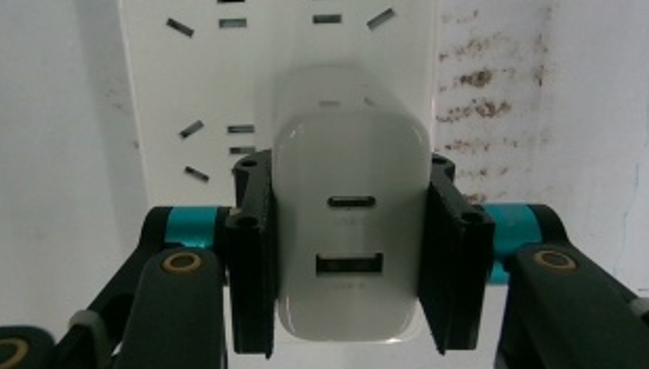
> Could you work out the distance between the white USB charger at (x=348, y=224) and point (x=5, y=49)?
Roughly 0.135 metres.
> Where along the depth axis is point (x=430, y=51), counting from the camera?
Roughly 0.124 metres.
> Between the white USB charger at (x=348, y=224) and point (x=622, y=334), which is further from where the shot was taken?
The white USB charger at (x=348, y=224).
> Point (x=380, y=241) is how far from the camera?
Roughly 0.090 metres.
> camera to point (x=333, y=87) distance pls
Roughly 0.090 metres.
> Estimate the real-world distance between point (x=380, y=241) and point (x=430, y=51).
Roughly 0.061 metres.
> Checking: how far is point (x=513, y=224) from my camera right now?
Roughly 0.087 metres.
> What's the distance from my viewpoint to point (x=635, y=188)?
Roughly 0.175 metres.
